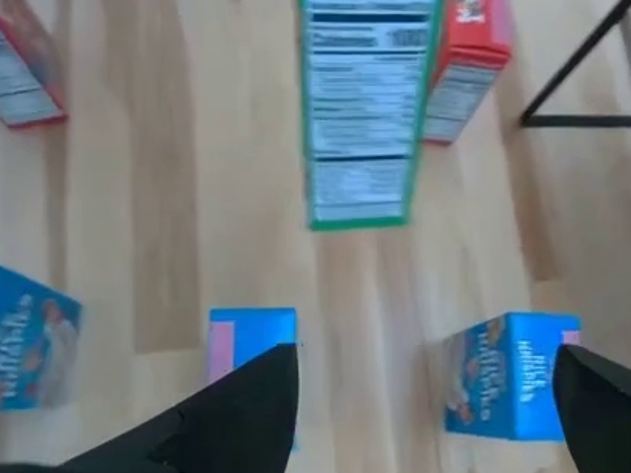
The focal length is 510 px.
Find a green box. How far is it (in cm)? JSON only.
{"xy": [367, 35], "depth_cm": 14.4}
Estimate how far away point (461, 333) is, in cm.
36.6
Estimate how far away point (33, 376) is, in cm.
28.9
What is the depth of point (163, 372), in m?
0.356
